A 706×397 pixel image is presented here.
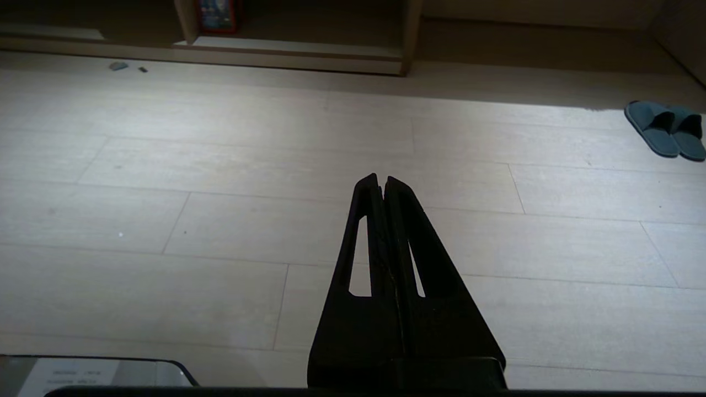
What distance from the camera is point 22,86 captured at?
121.6 cm

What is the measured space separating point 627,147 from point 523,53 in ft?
2.014

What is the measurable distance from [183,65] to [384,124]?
31.97 inches

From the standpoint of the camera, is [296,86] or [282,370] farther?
[296,86]

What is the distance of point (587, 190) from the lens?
1.023 meters

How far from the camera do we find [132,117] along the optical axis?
1134 mm

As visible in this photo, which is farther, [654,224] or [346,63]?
[346,63]

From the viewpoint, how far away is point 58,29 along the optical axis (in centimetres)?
133.3

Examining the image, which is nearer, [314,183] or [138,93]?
[314,183]

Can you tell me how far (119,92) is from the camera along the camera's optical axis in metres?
1.219

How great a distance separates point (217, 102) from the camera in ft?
3.972

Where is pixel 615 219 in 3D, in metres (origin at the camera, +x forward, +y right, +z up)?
(0.959, 0.703, -0.054)

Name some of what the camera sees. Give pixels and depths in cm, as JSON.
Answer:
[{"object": "slippers", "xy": [666, 129], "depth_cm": 119.0}]

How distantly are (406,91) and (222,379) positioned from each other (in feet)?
3.498

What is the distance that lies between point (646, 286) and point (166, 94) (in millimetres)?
1501

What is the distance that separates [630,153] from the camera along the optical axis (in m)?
1.136

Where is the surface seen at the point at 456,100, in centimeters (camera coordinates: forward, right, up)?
(128.2, 36.3, 35.4)

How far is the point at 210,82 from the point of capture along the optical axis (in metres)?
1.288
